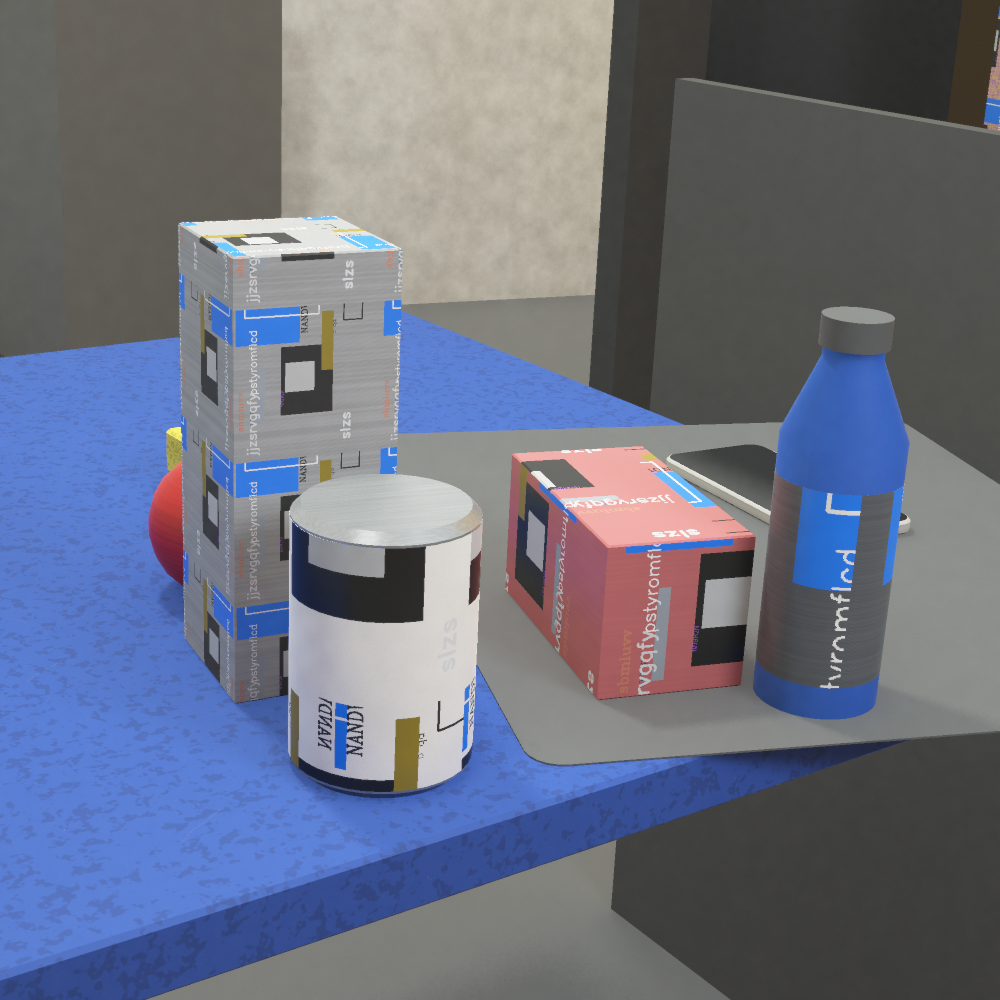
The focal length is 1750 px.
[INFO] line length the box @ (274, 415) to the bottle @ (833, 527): 9 inches
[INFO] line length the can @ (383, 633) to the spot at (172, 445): 15 inches
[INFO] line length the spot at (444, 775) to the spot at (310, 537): 4 inches
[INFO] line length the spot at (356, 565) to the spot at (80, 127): 112 inches
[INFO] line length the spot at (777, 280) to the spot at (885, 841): 19 inches
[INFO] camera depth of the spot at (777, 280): 58 inches
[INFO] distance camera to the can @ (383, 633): 26 inches
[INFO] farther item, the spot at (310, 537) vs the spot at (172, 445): the spot at (172, 445)
